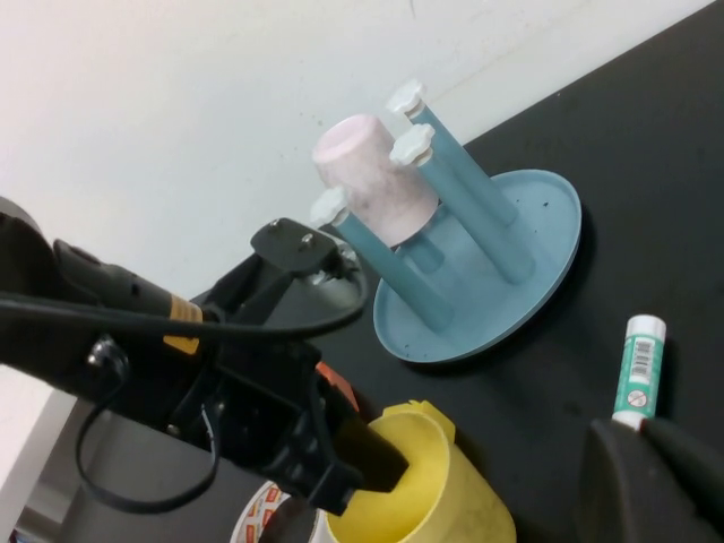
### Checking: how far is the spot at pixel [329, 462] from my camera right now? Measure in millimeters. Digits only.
284

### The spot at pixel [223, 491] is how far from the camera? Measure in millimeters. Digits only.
529

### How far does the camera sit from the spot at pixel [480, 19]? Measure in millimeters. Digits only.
537

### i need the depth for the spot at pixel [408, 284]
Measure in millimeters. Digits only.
439

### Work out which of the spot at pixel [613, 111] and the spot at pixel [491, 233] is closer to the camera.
spot at pixel [491, 233]

